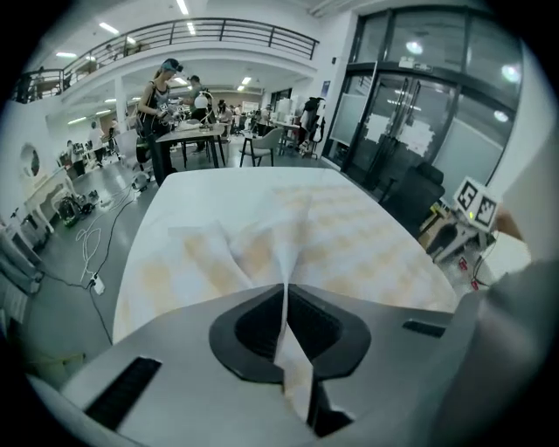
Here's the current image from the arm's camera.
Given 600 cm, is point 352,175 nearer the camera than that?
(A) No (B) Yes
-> B
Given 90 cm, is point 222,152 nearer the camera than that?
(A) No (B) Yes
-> A
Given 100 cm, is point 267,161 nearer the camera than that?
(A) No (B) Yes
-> A
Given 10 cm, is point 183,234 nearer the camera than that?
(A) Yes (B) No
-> B
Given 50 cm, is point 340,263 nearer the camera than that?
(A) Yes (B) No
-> A
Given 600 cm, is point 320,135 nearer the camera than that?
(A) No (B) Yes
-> B
